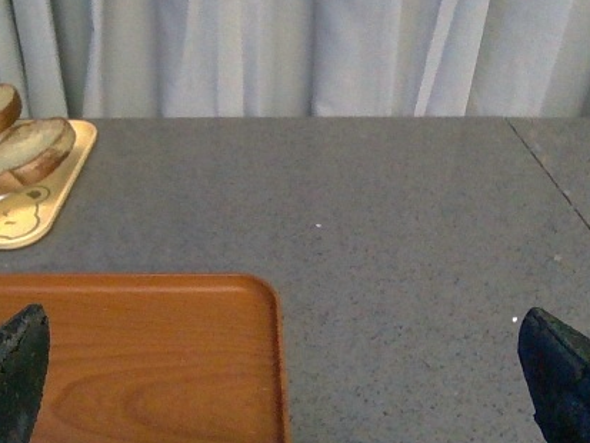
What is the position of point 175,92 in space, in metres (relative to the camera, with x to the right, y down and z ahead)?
(-0.143, -0.154, 0.661)

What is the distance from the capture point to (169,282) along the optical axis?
1.438 feet

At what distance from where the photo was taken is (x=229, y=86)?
663 millimetres

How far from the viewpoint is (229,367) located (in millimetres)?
383

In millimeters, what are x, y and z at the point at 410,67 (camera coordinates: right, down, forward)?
(130, -175, 655)

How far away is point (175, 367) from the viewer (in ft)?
1.245

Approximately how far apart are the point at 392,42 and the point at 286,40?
0.121 metres

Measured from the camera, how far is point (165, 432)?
34.0cm

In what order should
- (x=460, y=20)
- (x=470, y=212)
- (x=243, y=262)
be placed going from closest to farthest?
(x=243, y=262) < (x=470, y=212) < (x=460, y=20)

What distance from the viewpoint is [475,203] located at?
1.834 ft

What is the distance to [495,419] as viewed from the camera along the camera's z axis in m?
0.369

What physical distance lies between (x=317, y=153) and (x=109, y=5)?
286 mm

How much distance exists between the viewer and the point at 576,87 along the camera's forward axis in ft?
2.355

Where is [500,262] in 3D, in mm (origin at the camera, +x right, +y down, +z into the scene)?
(169, 33, 493)

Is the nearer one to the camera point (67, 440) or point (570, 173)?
point (67, 440)

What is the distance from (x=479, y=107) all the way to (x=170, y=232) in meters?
0.408

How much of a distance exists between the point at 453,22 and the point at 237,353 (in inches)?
17.00

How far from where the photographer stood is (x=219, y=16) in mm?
602

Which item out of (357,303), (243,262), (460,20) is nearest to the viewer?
(357,303)

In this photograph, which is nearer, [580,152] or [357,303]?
[357,303]

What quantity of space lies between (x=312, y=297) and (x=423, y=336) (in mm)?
85

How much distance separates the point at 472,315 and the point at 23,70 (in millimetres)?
557

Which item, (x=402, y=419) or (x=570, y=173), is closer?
(x=402, y=419)
